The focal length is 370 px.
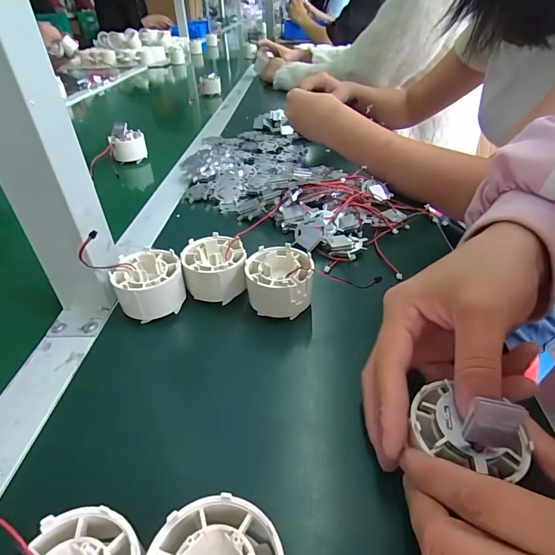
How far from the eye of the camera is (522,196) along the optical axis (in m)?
0.225

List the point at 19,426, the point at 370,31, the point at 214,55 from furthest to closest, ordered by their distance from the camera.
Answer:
the point at 214,55 > the point at 370,31 > the point at 19,426

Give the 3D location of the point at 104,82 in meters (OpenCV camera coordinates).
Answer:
(-0.577, -0.651, 1.233)

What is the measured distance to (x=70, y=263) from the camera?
0.271 meters

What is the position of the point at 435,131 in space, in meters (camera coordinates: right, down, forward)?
(0.384, -0.356, 0.899)

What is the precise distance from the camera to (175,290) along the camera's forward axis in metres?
0.285

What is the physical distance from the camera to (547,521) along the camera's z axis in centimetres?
12.2

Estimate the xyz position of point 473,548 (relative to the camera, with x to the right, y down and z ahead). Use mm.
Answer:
(68, 94, 128)

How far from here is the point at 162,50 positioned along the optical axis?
170.8 centimetres

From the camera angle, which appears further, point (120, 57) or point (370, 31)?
point (120, 57)

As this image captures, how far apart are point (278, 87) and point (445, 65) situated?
48.5 cm

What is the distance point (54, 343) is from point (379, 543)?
9.81 inches

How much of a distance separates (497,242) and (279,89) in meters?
0.964

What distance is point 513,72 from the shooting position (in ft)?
1.653

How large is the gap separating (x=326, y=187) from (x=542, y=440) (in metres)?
0.298

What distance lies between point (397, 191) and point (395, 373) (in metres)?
0.308

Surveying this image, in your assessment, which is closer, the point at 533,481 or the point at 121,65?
the point at 533,481

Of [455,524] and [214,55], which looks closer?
[455,524]

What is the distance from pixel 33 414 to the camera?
0.747 feet

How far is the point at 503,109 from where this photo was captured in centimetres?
54.1

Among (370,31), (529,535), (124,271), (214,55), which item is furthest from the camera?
(214,55)

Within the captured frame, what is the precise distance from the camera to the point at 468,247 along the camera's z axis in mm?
209

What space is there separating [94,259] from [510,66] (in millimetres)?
578
